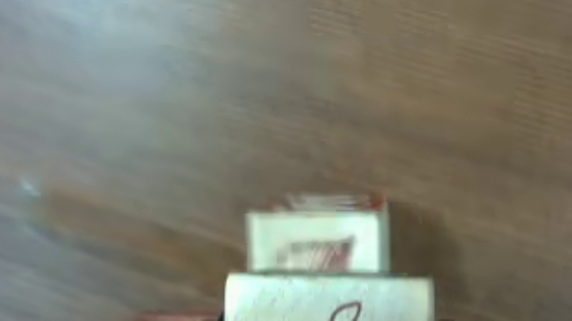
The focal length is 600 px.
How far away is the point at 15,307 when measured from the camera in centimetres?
18.9

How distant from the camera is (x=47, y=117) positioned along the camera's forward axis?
0.181 metres

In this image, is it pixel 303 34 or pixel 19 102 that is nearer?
pixel 303 34

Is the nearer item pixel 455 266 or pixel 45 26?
pixel 455 266

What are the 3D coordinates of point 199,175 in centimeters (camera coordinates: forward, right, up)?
(17.2, -2.4, -0.4)

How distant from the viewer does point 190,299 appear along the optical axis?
176mm

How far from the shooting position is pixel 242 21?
0.166 meters

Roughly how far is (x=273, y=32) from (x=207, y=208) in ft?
0.173

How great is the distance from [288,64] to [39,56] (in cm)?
7.5

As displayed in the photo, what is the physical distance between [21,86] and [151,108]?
0.042 m

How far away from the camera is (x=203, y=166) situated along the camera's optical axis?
0.172 m

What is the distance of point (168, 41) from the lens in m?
0.171

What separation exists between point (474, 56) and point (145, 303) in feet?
0.378

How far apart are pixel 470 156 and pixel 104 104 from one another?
0.104 m

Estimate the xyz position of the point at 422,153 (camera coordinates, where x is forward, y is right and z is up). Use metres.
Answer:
(0.158, 0.036, 0.002)

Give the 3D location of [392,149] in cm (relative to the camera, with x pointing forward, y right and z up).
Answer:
(15.9, 2.9, 0.3)

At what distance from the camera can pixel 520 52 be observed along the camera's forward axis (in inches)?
5.89

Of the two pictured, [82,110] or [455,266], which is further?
[82,110]

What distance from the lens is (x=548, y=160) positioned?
0.150 m

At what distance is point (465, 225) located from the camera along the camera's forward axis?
15.7 centimetres

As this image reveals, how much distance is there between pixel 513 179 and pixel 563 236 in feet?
0.064
